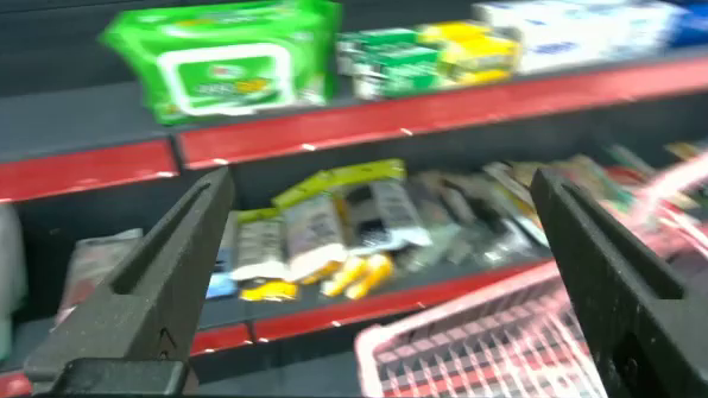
[INFO] distance from the pack at (228, 54) to pixel (189, 36) (centimeters): 3.6
[INFO] pixel (669, 136) distance from pixel (602, 0) (centimeters): 71.1
[INFO] pixel (669, 136) camera range (centimeters): 104.6
[INFO] depth reading for pixel (46, 89) (centimeters): 50.3
[INFO] farther from viewpoint pixel (292, 326) vs the pack at (228, 54): pixel (292, 326)
